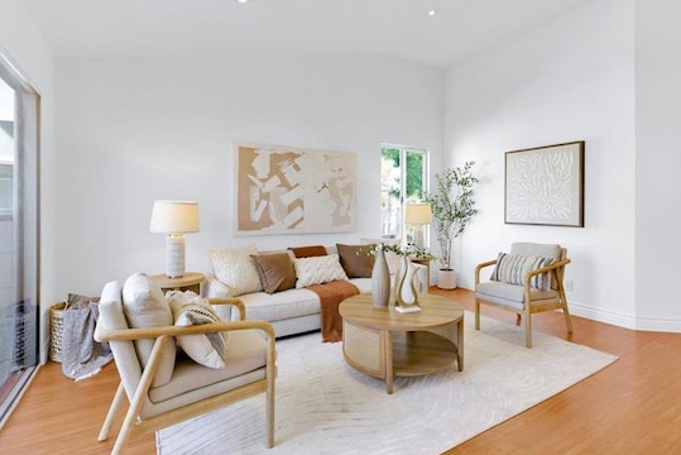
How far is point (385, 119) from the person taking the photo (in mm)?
5390

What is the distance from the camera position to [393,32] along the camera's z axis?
434 centimetres

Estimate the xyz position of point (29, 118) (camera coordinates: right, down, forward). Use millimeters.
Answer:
(-2373, -843, 3038)

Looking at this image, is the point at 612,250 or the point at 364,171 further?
the point at 364,171

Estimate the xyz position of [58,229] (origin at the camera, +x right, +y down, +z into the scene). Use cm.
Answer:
(-252, 1, 359)

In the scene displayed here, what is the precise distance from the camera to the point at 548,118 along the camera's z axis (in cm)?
445

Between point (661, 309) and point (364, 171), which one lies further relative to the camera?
point (364, 171)

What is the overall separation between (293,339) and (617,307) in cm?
332

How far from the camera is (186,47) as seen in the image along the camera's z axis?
383 centimetres

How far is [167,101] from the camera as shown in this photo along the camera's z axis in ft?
13.0

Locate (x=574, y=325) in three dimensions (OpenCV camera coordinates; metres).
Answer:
(2.43, 1.01, 3.90)

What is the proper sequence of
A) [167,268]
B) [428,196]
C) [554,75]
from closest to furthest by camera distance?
[167,268], [554,75], [428,196]

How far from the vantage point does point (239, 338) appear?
2.31m

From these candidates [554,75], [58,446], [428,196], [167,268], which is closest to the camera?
[58,446]

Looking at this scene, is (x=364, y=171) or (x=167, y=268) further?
(x=364, y=171)

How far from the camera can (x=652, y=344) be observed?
332cm

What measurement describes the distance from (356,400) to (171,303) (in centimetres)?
128

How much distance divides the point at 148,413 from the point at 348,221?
11.5ft

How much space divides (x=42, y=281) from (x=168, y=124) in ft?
5.85

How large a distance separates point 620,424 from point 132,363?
8.58 feet

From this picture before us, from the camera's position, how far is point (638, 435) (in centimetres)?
204

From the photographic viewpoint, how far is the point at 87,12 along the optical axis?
2.86 meters

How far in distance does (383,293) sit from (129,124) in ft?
9.64
